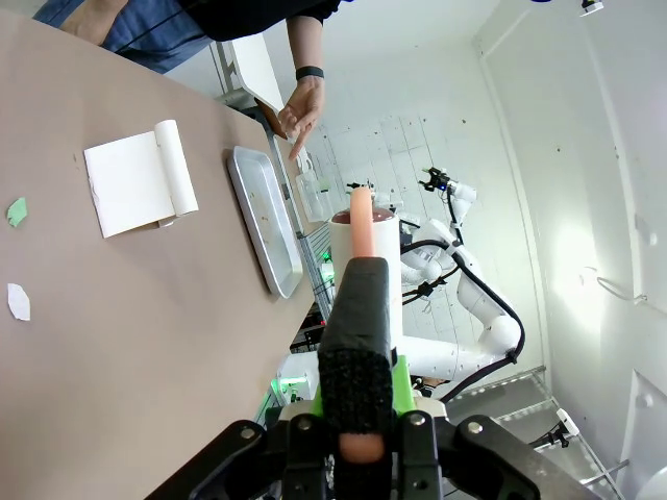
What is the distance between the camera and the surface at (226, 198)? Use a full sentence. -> The surface at (226, 198) has a depth from the camera of 0.73 m.
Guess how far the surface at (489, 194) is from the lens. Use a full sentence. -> The scene depth at the surface at (489, 194) is 3.66 m.
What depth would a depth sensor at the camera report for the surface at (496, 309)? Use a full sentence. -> The estimated depth of the surface at (496, 309) from the camera is 0.99 m.
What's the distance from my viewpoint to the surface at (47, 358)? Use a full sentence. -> From where the picture was taken, the surface at (47, 358) is about 0.24 m away.
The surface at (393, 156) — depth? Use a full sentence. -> From where the picture was taken, the surface at (393, 156) is about 3.70 m away.
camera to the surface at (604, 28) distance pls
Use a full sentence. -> The depth of the surface at (604, 28) is 1.46 m.
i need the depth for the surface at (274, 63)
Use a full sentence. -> From where the picture was taken, the surface at (274, 63) is about 3.23 m away.
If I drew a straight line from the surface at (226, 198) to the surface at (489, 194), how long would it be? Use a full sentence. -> distance from the surface at (226, 198) to the surface at (489, 194) is roughly 3.49 m
